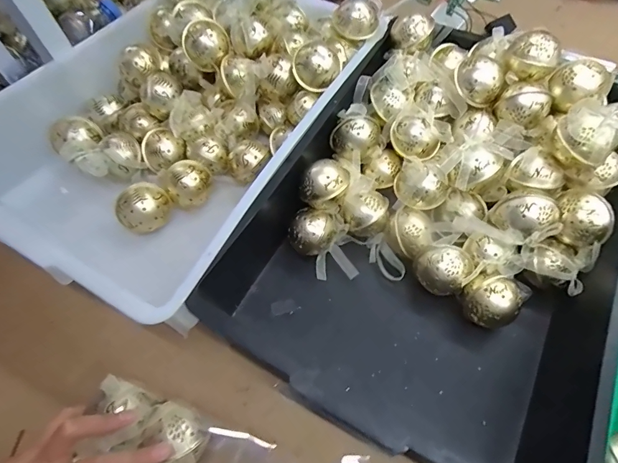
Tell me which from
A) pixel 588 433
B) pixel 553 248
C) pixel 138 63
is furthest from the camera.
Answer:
pixel 138 63

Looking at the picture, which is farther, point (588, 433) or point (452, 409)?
point (452, 409)

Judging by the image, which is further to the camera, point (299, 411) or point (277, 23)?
point (277, 23)

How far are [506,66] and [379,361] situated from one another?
0.361 meters

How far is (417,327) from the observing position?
41.3 centimetres

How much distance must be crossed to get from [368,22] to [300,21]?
0.112m

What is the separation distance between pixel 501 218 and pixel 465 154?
7.8 cm

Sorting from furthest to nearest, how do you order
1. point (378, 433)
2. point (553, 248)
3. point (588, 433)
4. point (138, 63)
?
point (138, 63)
point (553, 248)
point (378, 433)
point (588, 433)

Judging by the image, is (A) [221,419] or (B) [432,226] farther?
(B) [432,226]

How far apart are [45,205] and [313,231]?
1.044 feet

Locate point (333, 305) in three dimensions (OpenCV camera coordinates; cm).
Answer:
(2.8, 8.4, 42.4)

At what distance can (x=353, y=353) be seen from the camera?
398mm

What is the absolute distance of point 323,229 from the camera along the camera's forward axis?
1.363 feet

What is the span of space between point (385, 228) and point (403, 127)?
12.0cm

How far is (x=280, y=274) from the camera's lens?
44.3 cm

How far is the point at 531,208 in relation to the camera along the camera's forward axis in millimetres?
361

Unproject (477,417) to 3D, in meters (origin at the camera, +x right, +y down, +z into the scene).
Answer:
(0.164, 0.182, 0.363)

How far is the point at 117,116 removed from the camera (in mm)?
509

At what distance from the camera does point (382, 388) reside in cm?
37.7

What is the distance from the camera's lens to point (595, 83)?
1.315 ft

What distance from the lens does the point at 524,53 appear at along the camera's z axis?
41.2cm

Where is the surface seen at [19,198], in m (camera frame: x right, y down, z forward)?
(-0.338, -0.038, 0.442)

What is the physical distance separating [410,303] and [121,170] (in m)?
0.388
